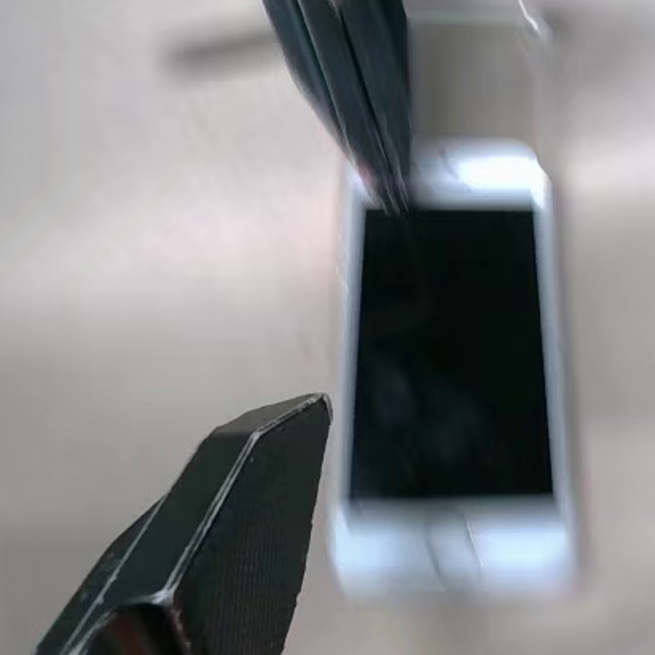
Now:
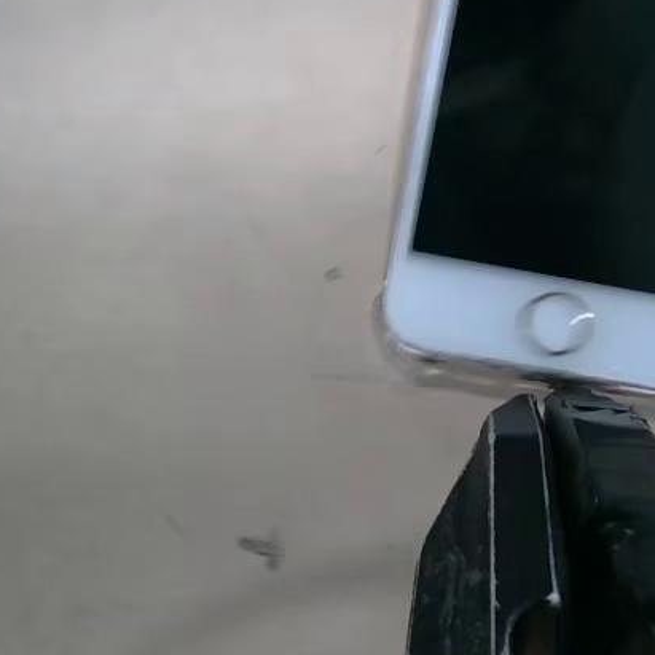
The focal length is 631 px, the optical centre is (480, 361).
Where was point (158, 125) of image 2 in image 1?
[194, 265]
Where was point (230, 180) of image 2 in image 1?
[246, 296]
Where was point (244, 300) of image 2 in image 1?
[263, 376]
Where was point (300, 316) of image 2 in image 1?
[304, 381]
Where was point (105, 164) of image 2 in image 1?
[160, 296]
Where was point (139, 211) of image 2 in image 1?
[185, 324]
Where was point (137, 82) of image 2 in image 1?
[178, 239]
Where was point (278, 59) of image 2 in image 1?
[271, 211]
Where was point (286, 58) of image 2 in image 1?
[277, 209]
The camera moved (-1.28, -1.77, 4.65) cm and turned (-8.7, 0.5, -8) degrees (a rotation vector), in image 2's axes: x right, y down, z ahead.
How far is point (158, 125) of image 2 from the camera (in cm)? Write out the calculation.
Match in image 1: (194, 265)
Lens distortion: small
Without the rotation = (194, 265) rotated by (8.7, -0.5, 8) degrees = (199, 122)
Disparity in x = 199 - 158 = 41 px
Pixels from centre = 199 - 480 = -281 px
Depth = (focal length * move right - pixels from centre * move ahead) / disparity = (631 * (-1.28) - (-281) * 4.65) / 41 = (-807.68 - (-1306.65)) / 41 = 498.97 / 41 = 12.2 cm
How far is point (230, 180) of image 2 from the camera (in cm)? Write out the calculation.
Match in image 1: (246, 296)
Lens distortion: small
Without the rotation = (246, 296) rotated by (8.7, -0.5, 8) degrees = (251, 163)
Disparity in x = 251 - 230 = 21 px
Pixels from centre = 251 - 480 = -229 px
Depth = (focal length * move right - pixels from centre * move ahead) / disparity = (631 * (-1.28) - (-229) * 4.65) / 21 = (-807.68 - (-1064.85)) / 21 = 257.17 / 21 = 12.2 cm
